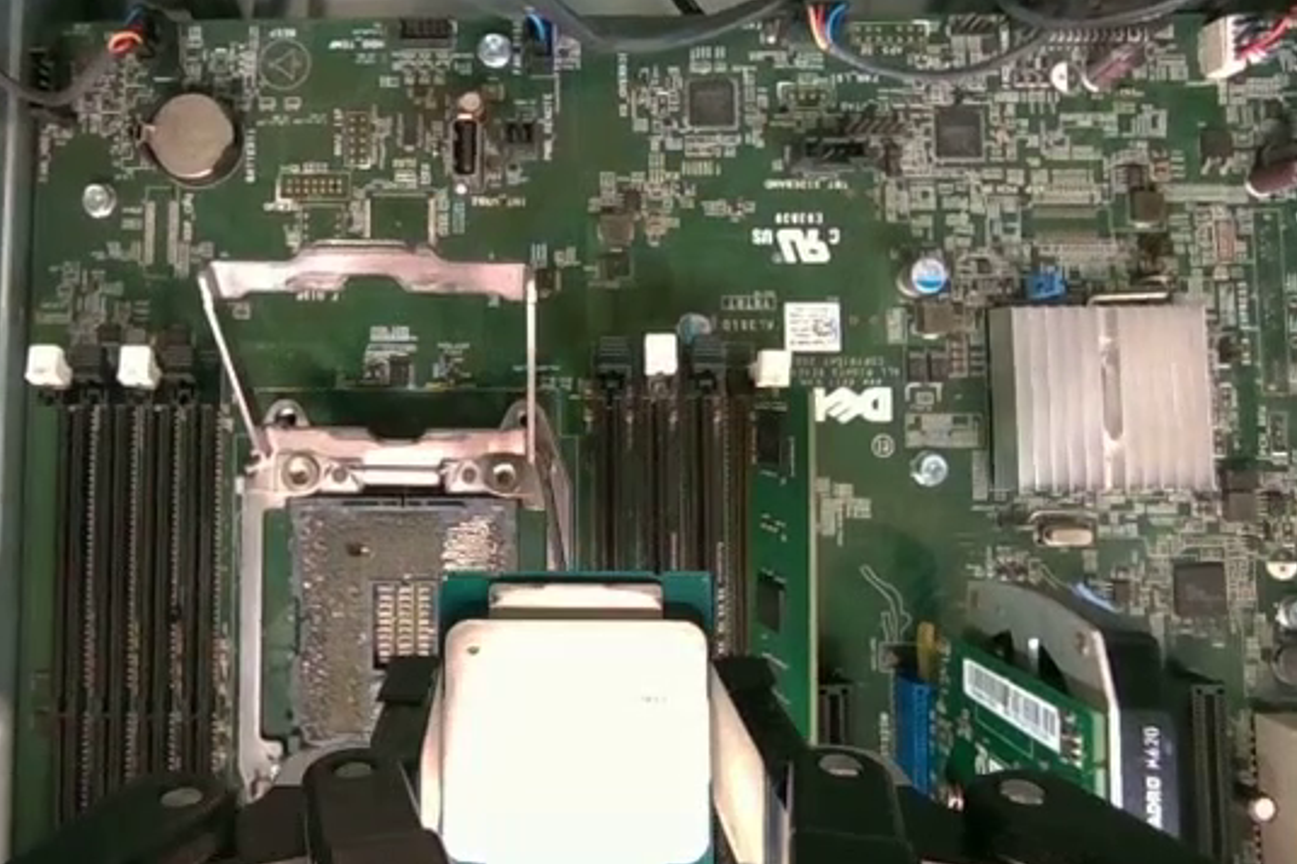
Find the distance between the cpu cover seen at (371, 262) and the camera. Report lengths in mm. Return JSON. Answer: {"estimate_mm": 226}
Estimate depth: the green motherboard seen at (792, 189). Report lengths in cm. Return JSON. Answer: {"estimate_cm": 22.6}
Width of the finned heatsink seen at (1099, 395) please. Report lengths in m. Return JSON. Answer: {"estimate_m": 0.046}
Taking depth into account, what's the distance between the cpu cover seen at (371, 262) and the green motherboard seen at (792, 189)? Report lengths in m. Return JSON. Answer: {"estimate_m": 0.100}
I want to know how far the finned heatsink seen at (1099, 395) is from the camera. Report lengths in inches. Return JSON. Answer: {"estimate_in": 8.3}
